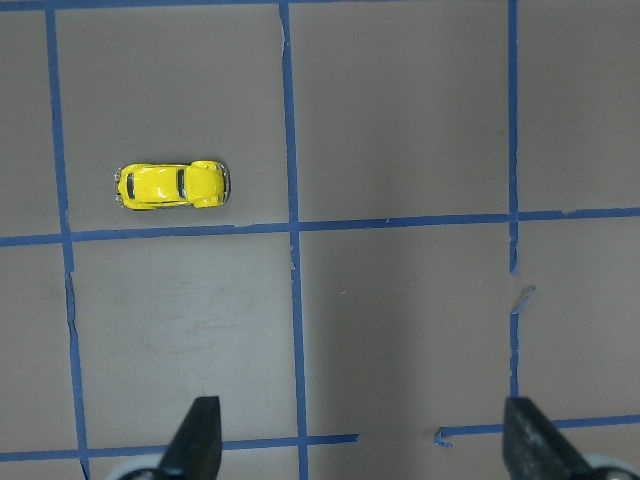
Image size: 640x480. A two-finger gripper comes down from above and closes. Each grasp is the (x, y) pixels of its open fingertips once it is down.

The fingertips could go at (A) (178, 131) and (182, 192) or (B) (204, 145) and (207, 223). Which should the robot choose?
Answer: B

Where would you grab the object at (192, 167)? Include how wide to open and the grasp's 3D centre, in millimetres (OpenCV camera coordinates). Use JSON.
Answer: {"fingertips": [[170, 156], [173, 216]], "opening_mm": 62, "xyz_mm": [-157, -57, 482]}

